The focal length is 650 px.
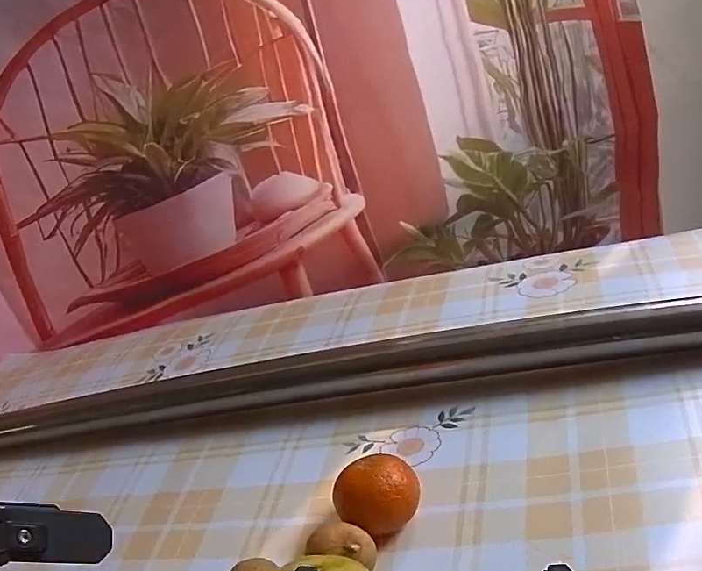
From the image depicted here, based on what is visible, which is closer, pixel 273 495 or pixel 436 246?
pixel 273 495

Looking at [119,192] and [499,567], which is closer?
[499,567]

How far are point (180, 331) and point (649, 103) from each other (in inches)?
32.65

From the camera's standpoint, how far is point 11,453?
490 mm

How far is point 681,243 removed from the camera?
453mm

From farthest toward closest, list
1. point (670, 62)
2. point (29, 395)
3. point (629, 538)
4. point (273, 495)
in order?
point (670, 62) → point (29, 395) → point (273, 495) → point (629, 538)

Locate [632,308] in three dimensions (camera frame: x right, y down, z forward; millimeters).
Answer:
(154, 8, 339)

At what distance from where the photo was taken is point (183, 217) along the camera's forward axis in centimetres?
78.9

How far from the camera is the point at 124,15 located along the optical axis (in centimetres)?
68.6

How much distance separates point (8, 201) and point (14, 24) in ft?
0.687

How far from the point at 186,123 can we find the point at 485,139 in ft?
1.363

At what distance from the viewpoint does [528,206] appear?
0.969m

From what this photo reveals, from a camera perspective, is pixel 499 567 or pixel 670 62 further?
pixel 670 62

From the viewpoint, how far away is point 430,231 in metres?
0.934

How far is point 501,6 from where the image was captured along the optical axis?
2.797ft

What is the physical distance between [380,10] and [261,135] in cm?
22.1

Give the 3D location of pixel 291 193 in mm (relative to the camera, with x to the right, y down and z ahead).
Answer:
(-77, -119, 835)

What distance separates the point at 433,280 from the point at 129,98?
443 mm

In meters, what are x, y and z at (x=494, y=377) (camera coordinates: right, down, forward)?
(0.083, 0.052, 0.371)

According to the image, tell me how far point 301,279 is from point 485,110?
1.148 ft

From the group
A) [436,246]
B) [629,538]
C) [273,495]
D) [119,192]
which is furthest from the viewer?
[436,246]

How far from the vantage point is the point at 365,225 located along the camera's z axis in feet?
2.929

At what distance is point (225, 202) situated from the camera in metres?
0.803
